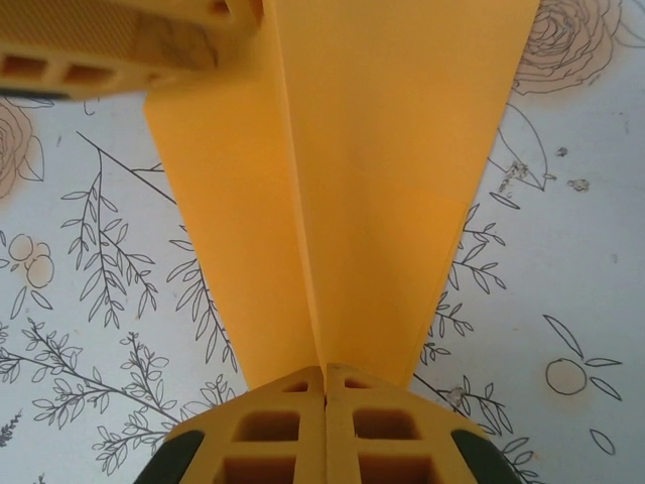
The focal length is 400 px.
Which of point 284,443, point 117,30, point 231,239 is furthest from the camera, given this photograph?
point 231,239

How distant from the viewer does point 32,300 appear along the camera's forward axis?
11.4 cm

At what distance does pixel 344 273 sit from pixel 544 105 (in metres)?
0.067

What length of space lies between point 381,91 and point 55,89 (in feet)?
0.255

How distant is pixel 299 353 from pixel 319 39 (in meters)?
0.084

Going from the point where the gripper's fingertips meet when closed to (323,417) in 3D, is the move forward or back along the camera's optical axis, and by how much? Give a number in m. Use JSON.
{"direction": "back", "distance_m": 0.026}

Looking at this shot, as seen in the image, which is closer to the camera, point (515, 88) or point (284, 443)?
point (284, 443)

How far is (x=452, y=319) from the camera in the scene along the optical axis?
3.75 inches

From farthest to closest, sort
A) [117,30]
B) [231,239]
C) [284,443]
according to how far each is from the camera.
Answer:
[231,239] → [117,30] → [284,443]

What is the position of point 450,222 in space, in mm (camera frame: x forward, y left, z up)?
(99, -32, 5)

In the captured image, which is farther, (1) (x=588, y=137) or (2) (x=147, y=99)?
(2) (x=147, y=99)

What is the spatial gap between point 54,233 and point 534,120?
5.41 inches

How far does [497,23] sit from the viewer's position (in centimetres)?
10.4

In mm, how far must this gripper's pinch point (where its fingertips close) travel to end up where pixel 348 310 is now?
19

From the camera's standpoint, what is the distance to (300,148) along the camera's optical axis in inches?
4.15

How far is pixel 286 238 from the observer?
105 mm

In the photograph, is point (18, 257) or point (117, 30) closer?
point (117, 30)

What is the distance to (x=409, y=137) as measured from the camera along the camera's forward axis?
0.102 m

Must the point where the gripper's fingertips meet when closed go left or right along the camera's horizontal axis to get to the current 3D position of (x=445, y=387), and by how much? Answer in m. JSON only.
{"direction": "right", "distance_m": 0.028}

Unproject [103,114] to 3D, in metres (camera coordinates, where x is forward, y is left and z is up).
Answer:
(0.122, 0.068, 0.039)

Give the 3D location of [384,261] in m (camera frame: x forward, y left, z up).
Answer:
(0.098, -0.015, -0.005)

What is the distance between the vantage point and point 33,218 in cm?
11.9

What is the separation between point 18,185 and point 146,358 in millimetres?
70

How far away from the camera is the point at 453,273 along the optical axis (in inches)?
3.82

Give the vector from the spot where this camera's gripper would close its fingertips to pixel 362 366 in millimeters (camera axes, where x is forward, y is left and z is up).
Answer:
(2, -9, 4)

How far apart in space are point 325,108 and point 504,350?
7.5cm

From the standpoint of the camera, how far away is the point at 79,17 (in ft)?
0.257
